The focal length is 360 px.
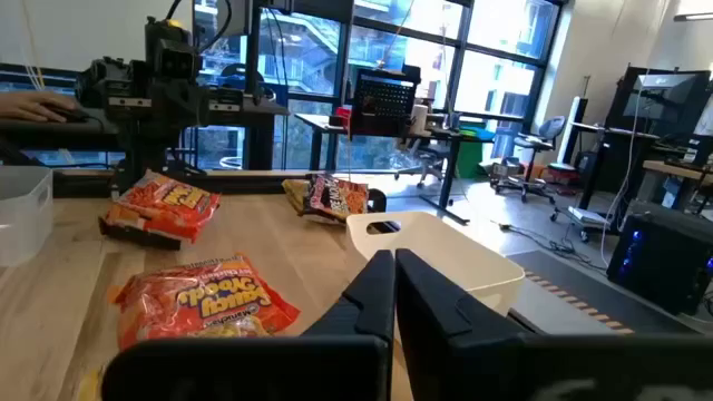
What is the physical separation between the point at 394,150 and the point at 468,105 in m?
1.19

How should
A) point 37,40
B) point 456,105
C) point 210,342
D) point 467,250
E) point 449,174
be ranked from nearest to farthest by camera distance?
point 210,342
point 467,250
point 37,40
point 449,174
point 456,105

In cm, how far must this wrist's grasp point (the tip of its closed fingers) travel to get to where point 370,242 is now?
34.4

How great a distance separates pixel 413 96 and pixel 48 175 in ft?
7.47

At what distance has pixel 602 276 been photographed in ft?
8.37

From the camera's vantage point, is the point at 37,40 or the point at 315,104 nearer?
the point at 37,40

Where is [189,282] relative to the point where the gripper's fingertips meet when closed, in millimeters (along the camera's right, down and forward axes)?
(-180, 61, 242)

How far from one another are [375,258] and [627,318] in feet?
8.50

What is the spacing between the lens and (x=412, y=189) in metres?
4.06

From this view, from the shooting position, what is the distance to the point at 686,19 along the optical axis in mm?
4010

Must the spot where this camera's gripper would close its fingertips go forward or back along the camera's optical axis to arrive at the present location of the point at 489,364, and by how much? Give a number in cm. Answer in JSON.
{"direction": "back", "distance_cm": 6.4}

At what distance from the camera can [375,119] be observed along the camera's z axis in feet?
8.03

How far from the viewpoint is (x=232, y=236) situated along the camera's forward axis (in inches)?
21.76

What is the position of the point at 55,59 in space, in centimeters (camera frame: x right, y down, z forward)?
(-220.6, -101.4, 255.8)

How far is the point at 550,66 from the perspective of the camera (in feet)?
15.13

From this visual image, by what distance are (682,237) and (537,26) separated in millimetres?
3427

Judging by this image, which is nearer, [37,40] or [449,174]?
[37,40]

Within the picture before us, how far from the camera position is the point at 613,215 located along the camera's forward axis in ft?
10.52

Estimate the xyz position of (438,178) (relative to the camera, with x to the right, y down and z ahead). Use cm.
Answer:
(90.2, -27.4, 436.9)

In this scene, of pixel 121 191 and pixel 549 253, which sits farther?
pixel 549 253

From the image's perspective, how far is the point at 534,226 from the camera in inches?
134.46

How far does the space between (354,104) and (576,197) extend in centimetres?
329.9

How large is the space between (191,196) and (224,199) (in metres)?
0.16

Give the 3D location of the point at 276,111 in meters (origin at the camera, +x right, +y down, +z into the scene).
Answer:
(-0.244, -0.252, 1.017)

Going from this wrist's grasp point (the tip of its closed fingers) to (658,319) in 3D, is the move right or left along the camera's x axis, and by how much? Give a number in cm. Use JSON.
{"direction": "right", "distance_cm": 173.3}

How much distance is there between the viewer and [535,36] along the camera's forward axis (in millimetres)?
4585

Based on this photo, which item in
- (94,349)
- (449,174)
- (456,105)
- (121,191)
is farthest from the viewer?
(456,105)
